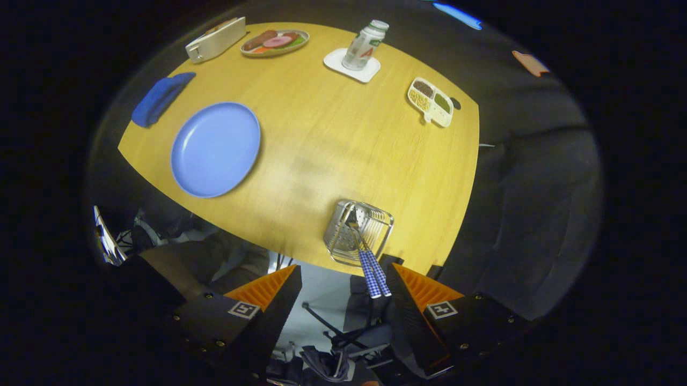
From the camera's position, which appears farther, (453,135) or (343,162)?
(453,135)

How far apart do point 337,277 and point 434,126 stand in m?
1.023

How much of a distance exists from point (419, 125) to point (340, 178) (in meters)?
0.258

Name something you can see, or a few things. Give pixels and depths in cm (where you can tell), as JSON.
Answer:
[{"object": "wire cutlery holder", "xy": [358, 233]}, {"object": "tabletop", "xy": [343, 145], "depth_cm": 33.1}]

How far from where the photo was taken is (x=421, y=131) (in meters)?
0.374

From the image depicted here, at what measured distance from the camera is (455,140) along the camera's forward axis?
40.3 centimetres

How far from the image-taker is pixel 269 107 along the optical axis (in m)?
0.290

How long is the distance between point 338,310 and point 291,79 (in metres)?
1.368

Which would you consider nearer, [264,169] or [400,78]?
[264,169]

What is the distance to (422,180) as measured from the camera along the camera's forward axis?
377mm

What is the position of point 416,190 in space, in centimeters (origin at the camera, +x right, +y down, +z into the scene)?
(15.5, -2.5, 37.5)

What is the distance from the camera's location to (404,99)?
362 millimetres

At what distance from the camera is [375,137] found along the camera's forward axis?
1.135 feet

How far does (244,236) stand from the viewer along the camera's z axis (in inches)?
11.63

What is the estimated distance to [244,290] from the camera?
0.281ft

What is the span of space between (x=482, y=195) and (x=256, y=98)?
0.747m

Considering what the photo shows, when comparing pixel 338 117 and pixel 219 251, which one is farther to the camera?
pixel 219 251

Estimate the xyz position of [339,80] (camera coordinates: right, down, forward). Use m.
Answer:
(-0.019, -0.325, 0.322)
